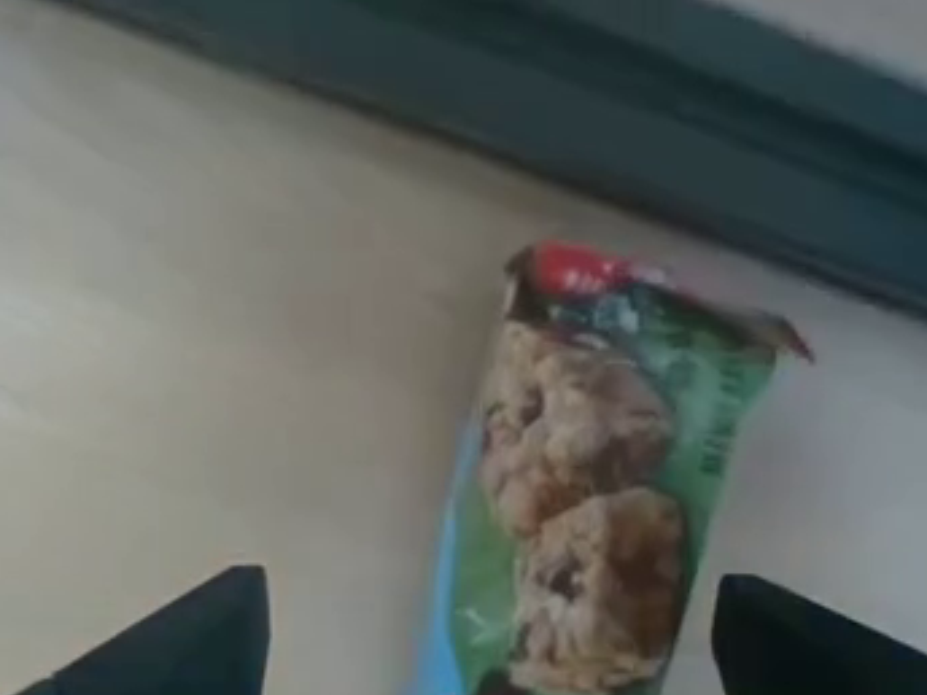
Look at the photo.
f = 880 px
1. to point at the black frame rail at pixel (772, 154) how must the gripper move in left right and up down
Give it in cm. Round it. Number only. Count right and up as positive.
[3, 6]
2. Is the gripper going to be short of the black frame rail at pixel (772, 154) even after moving 2.9 cm in the direction it points? (Y/N)
N
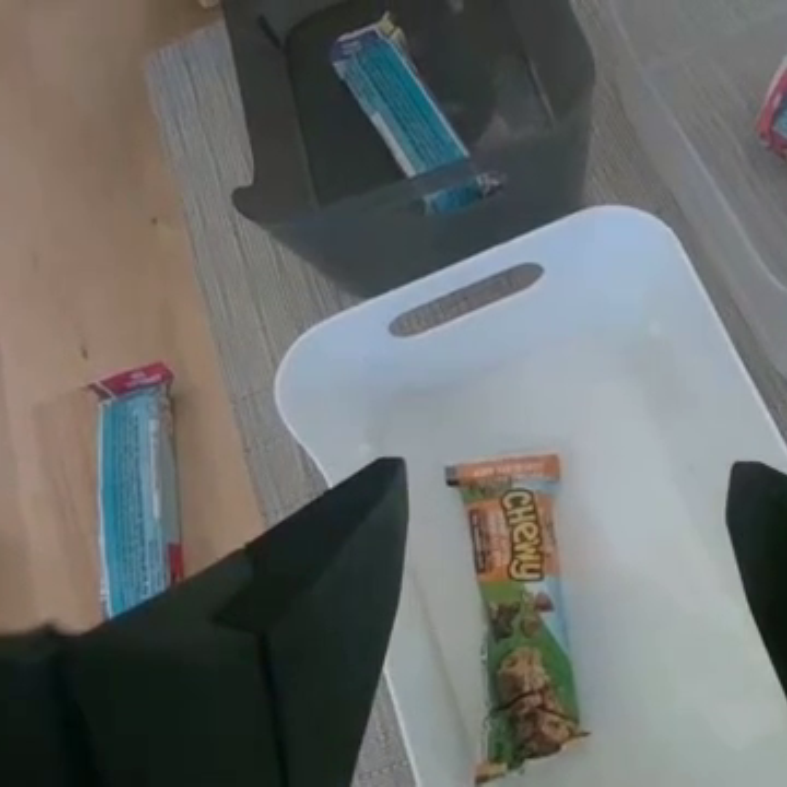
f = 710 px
3. to point at the green-and-brown bar at pixel (517, 613) how must the gripper move in left right and up down
Give it in cm. Round it. Number only. Use signs: + is right and up.
[0, -10]
4. Is the gripper going to be short of the green-and-brown bar at pixel (517, 613) even after moving 5.7 cm in the direction it points? (Y/N)
Y
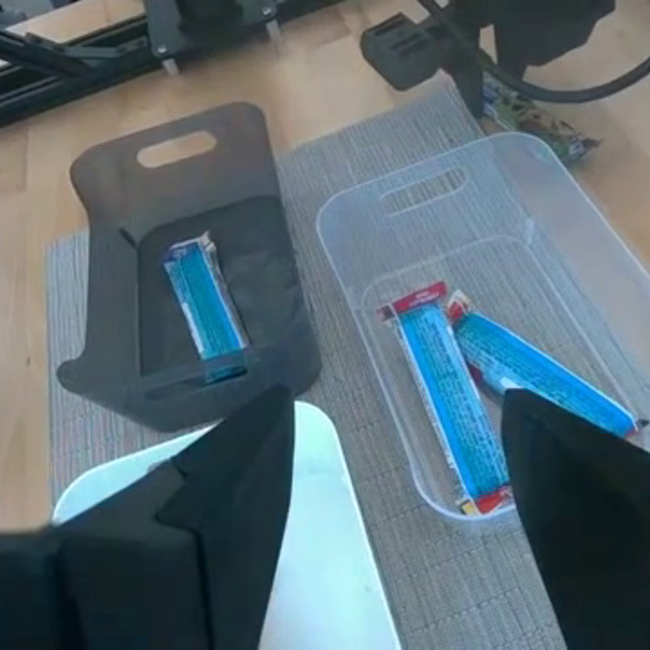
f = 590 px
5. to point at the black tray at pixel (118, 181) how must the gripper move in left right and up down
Give it in cm. Round it. Number only. Positive means right and up.
[-18, 0]
6. Is the gripper going to be short of the black tray even after moving 50 cm in the direction it points? (Y/N)
N
